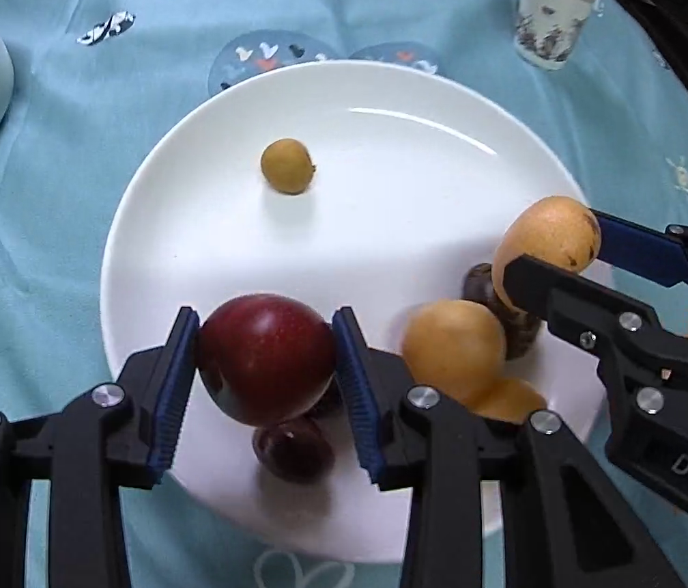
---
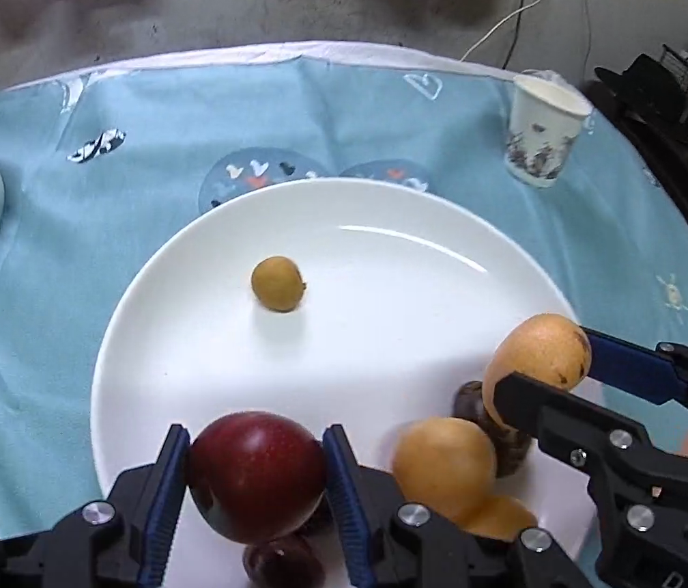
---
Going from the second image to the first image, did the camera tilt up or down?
down
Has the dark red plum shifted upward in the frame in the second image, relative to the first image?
no
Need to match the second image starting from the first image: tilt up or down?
up
